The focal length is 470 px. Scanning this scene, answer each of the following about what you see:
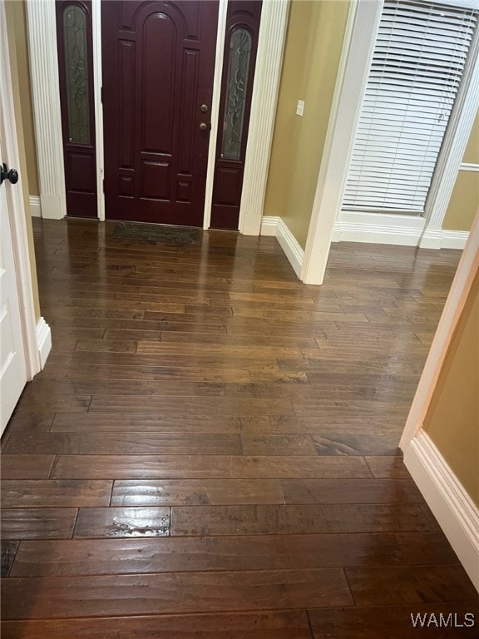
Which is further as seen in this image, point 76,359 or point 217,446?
point 76,359

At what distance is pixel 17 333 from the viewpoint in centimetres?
183

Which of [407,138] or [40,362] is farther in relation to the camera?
[407,138]

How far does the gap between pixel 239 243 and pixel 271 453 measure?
2586 millimetres

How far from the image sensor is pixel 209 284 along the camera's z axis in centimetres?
321

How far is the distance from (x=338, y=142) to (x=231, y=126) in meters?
1.41

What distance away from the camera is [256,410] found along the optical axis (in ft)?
6.64

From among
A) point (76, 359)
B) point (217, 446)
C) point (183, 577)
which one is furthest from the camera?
point (76, 359)

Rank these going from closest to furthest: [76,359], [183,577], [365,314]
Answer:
[183,577]
[76,359]
[365,314]

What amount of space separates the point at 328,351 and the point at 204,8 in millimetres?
2867

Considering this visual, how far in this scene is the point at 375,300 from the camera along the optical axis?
3.24 m

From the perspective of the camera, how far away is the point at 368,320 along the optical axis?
2.94m

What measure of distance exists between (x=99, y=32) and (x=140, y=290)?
85.6 inches

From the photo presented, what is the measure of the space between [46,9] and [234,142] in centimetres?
170

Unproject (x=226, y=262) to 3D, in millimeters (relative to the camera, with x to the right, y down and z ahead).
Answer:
(-101, -445, 3643)

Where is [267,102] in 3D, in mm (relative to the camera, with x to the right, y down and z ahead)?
(231, -1794, 3861)

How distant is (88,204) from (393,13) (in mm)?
2968

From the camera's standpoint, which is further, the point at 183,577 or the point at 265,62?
the point at 265,62

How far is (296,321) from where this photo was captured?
285 centimetres

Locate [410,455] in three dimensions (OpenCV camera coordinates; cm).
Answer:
(65, 52, 177)

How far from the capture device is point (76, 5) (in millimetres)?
3541

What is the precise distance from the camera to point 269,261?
3.75m

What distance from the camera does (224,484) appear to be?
1634mm
